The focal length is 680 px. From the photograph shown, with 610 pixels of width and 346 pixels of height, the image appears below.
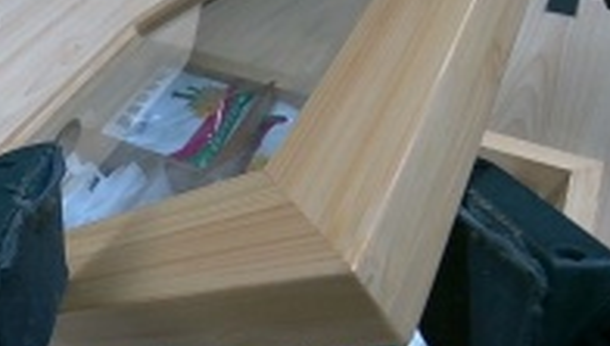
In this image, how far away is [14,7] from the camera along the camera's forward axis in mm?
516

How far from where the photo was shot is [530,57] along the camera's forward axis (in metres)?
0.51

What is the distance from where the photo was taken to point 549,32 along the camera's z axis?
529 millimetres

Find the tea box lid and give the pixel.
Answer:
(337, 213)

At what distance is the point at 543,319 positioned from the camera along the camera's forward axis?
0.08 meters
